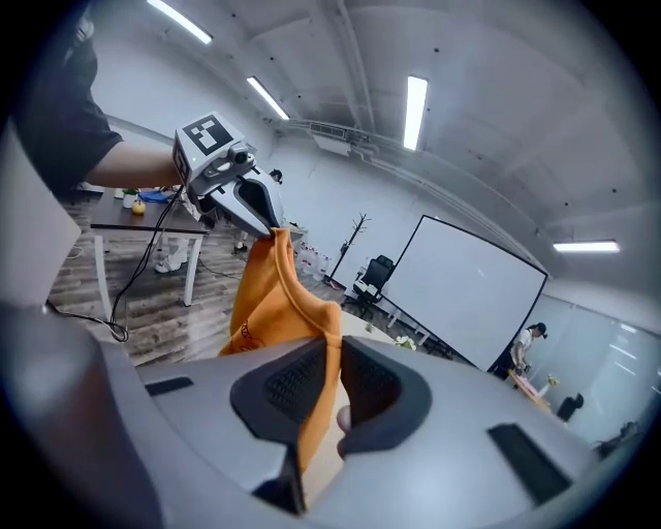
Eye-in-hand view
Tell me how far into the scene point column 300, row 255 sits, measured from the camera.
3.467 m
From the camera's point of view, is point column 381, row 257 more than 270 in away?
no
